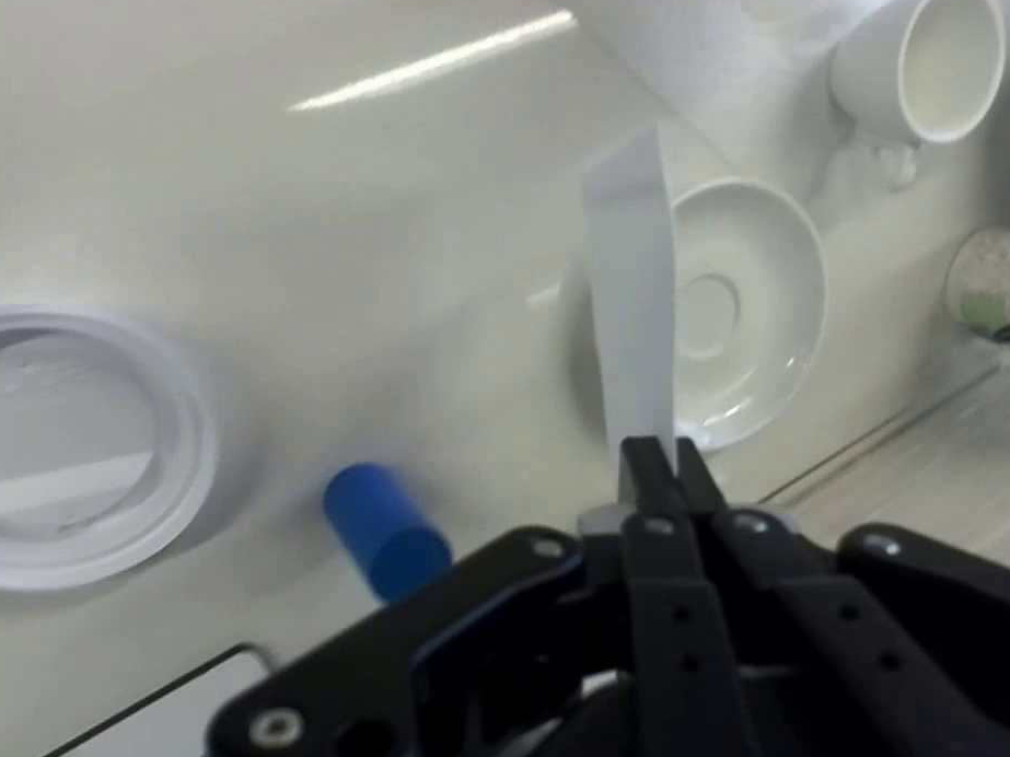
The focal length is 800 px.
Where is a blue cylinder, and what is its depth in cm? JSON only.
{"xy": [383, 527], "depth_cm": 26.4}
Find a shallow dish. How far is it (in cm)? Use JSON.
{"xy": [42, 415], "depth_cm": 25.1}
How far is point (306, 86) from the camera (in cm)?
26.2
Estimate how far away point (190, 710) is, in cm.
30.5
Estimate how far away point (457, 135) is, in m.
0.288
